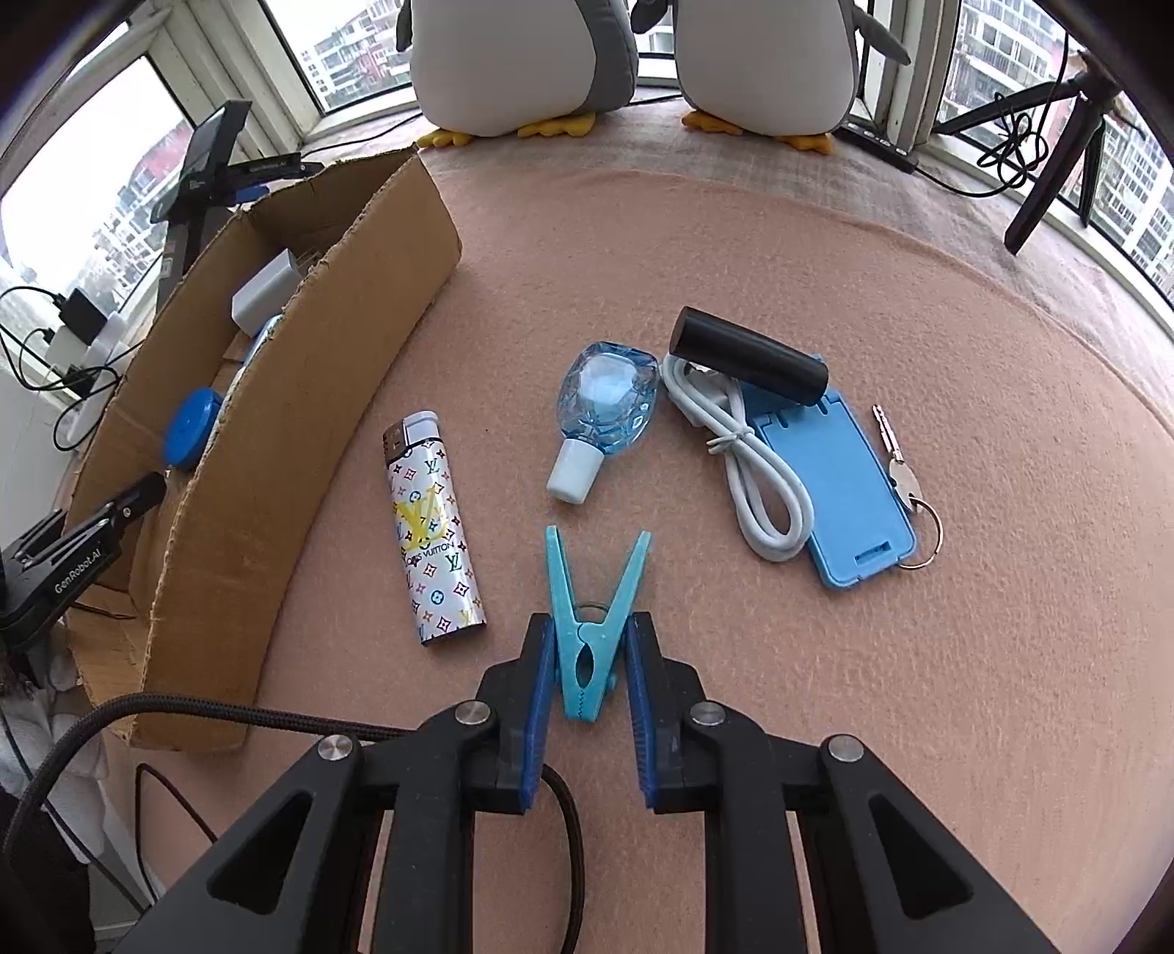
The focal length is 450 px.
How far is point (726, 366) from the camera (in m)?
0.128
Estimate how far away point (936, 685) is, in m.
0.107
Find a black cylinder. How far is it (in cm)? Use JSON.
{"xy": [748, 362], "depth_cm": 12.7}
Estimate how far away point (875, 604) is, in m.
0.120
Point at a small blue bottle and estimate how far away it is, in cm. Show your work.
Pixel: (604, 408)
Opposite edges: (556, 411), (638, 438)
Apparent span = √((638 - 556)² + (438 - 411)²) = 86 px
Actual span ≈ 2.8 cm
Distance from the camera = focal length · actual span / apparent span = 450 · 2.8 / 86 = 14.7 cm
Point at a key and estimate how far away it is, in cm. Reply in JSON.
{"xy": [899, 470], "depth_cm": 12.7}
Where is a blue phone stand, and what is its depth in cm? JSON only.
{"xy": [837, 483], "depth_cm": 12.9}
